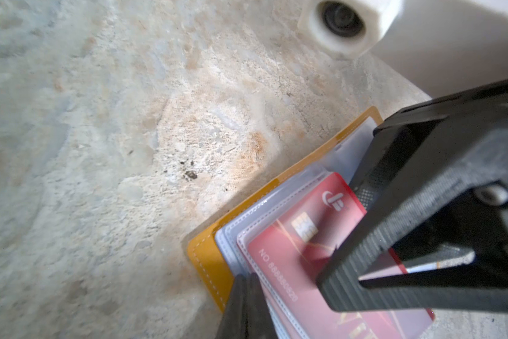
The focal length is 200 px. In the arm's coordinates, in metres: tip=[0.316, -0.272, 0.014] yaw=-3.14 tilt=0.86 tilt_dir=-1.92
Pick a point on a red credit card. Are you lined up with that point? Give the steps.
Red credit card: pixel (296, 274)
Spot straight below the gripper: (236, 282)
Offset right in the image ~ 0.019 m
Offset up in the image ~ 0.005 m
Image right, in the arm's axes = (cos(yaw), sin(yaw)) = (cos(-3.14), sin(-3.14)) = (-1.000, -0.002)
Image up, in the arm's axes = (-sin(yaw), cos(yaw)) = (0.002, -1.000)
Move = offset right * image right + offset up * image up = 0.019 * (-1.000, -0.002) + 0.005 * (0.002, -1.000) = (-0.019, -0.005) m
New position = tip + move = (0.316, -0.272) + (-0.019, -0.005) = (0.297, -0.277) m
Distance to move = sqrt((-0.019)**2 + (-0.005)**2) = 0.01965 m
Lined up (within 0.02 m)? 0.01965 < 0.02, so yes
